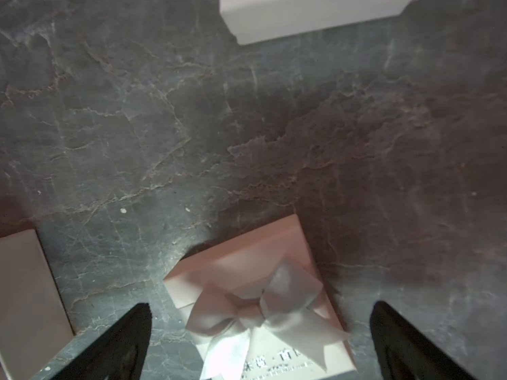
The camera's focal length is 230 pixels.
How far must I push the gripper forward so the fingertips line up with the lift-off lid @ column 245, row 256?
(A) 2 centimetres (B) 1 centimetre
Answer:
A
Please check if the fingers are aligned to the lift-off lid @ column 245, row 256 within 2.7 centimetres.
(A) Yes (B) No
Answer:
A
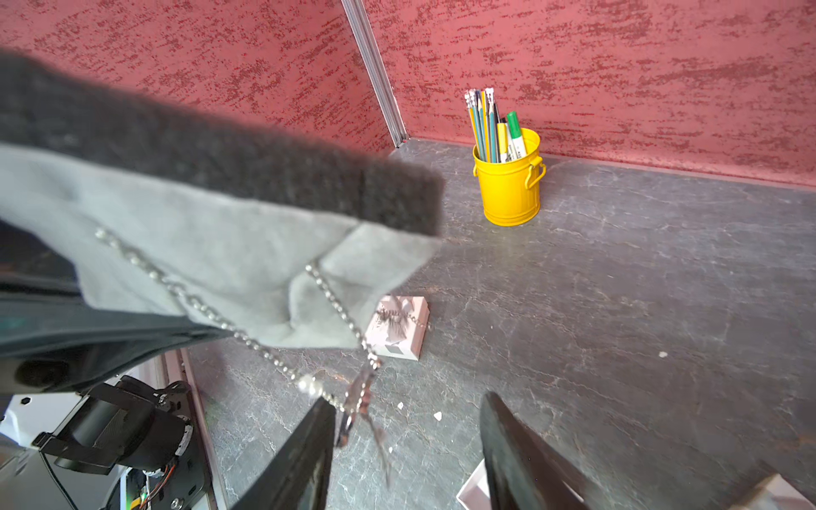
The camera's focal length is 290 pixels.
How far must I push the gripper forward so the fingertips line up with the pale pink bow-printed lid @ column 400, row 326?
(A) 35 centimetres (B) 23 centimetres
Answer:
B
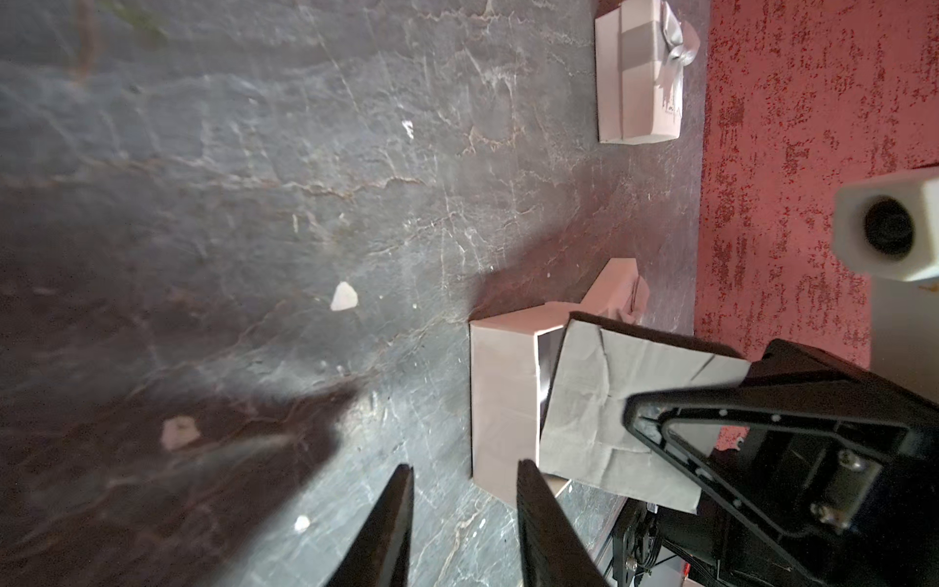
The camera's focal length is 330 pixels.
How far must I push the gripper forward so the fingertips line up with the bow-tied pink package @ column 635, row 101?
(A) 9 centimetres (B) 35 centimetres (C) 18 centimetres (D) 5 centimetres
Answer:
C
